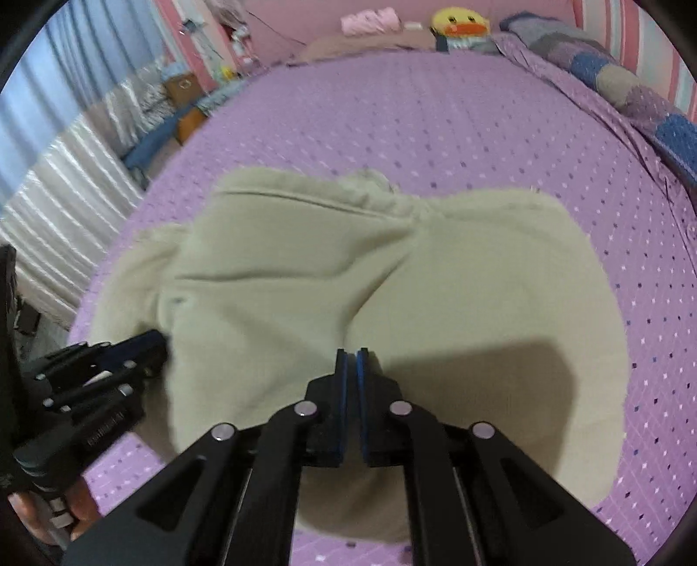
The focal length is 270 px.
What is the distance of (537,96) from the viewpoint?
0.462 metres

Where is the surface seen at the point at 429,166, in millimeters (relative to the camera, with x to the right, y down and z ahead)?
(118, -183, 362)

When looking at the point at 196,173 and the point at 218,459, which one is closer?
the point at 218,459

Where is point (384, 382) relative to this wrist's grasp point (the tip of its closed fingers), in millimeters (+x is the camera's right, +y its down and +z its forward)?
(11, -2, -37)

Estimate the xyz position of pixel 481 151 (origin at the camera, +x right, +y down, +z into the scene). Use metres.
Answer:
(0.215, -0.225, 0.363)

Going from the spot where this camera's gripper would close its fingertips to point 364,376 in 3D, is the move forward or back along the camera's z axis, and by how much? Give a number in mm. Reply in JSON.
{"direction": "back", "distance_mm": 33}

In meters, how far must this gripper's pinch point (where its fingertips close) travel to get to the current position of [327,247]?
0.078

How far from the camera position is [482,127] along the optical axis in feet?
1.314

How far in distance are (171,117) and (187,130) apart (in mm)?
188

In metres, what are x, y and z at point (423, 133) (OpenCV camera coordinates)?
(0.132, -0.279, 0.414)

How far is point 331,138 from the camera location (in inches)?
17.95

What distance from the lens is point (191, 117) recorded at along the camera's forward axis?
4.219 feet

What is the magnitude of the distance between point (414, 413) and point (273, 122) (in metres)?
0.707

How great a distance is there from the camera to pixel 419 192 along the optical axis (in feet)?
1.107

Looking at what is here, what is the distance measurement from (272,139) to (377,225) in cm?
48.0

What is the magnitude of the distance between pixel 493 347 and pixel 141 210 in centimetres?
79.6

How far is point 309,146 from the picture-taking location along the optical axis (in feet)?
1.503

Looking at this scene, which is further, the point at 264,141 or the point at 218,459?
the point at 264,141

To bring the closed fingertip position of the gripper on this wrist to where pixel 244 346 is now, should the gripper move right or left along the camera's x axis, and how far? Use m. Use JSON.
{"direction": "left", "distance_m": 0.062}

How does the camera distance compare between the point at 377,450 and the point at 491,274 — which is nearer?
the point at 377,450

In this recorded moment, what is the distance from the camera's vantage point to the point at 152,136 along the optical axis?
1157 millimetres

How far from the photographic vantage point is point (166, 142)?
4.151 ft

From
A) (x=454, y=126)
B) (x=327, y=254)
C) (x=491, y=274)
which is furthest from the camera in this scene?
(x=454, y=126)

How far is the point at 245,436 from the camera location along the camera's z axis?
0.066 metres

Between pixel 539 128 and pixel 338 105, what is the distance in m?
0.467

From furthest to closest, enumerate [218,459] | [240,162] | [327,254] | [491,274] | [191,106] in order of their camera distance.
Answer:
1. [191,106]
2. [240,162]
3. [327,254]
4. [491,274]
5. [218,459]

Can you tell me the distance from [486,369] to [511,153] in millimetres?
406
